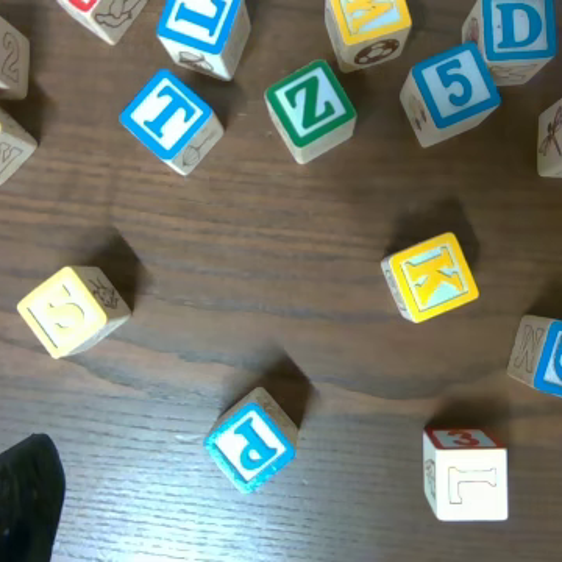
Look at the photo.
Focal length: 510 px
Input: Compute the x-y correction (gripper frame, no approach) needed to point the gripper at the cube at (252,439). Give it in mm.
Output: 22mm to the left and 80mm down.
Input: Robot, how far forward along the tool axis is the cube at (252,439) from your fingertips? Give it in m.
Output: About 0.095m.
